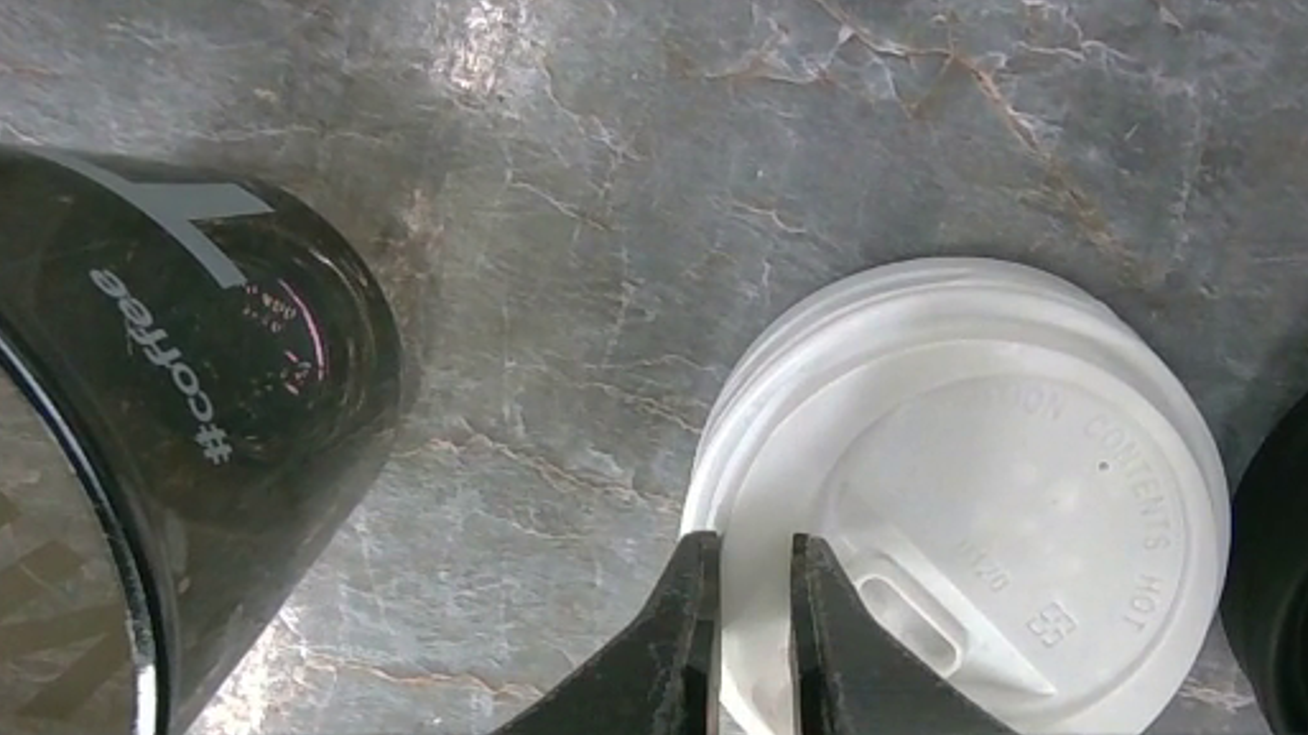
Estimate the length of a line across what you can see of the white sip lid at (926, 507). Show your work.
Actual span ≈ 8.4 cm
Opposite edges: (684, 529), (1225, 482)
Span in pixels = √((1225 - 684)² + (529 - 482)²) = 543 px
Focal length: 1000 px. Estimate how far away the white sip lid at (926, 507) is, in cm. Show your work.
Distance from the camera = focal length × actual span / span in pixels = 1000 × 8.4 / 543 = 15.5 cm
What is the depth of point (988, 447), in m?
0.15
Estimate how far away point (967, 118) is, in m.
0.16
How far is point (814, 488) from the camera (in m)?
0.15
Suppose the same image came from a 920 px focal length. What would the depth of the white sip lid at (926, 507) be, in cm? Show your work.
Distance from the camera = focal length × actual span / span in pixels = 920 × 8.4 / 543 = 14.2 cm
